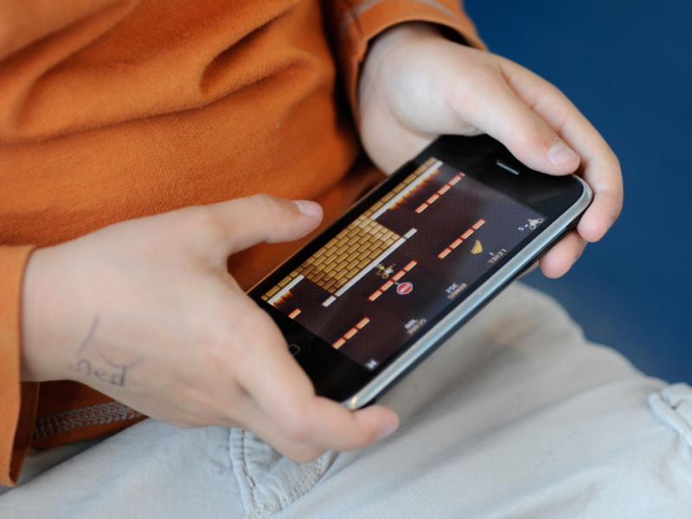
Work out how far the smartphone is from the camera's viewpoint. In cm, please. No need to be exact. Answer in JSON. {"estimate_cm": 29}
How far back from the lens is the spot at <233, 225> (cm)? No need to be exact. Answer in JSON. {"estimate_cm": 26}
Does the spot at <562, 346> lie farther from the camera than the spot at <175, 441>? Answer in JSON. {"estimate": true}
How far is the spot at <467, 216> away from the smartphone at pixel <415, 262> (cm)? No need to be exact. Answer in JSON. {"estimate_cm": 3}
